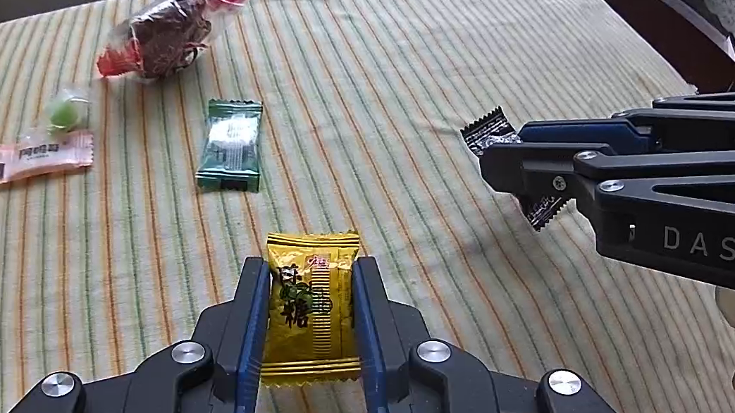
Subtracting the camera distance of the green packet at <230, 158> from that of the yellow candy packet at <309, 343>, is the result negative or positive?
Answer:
negative
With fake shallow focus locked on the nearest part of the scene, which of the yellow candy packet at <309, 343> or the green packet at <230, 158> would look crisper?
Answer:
the yellow candy packet
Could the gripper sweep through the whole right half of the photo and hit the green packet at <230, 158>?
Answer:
no
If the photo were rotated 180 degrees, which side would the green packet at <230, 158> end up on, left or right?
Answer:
right
